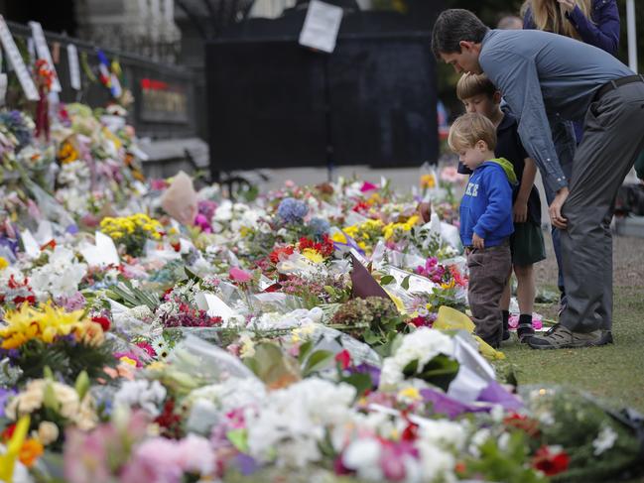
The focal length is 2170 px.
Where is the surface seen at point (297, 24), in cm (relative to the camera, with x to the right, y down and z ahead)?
(-28, -248, 2470)

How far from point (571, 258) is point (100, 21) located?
148 ft

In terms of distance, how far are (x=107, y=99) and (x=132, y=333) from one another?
1588cm

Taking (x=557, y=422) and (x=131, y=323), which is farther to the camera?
(x=131, y=323)

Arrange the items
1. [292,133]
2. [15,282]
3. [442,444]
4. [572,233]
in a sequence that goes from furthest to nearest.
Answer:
[292,133] → [15,282] → [572,233] → [442,444]

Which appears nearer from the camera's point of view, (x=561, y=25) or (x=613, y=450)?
(x=613, y=450)

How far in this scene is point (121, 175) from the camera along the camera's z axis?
20687 mm

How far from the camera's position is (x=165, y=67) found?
33750 mm

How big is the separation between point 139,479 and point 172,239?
34.3ft

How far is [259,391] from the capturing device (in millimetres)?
5945

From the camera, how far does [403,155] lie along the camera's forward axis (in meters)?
24.4

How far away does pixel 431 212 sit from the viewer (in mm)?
13164

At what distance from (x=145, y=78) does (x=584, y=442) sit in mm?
24447

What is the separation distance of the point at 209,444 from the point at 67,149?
1351 cm

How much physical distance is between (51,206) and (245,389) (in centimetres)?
1069

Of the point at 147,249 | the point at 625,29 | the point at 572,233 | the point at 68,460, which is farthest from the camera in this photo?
the point at 625,29

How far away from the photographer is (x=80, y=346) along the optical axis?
651 centimetres

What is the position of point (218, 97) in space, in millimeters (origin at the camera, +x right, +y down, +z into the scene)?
(-1162, -1620, 24406)

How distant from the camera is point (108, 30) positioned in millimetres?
48969

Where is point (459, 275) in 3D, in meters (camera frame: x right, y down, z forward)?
(0.71, 0.17, 11.08)

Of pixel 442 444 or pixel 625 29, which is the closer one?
pixel 442 444

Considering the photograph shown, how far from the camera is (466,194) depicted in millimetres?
9664

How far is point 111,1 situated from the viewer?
5253 cm
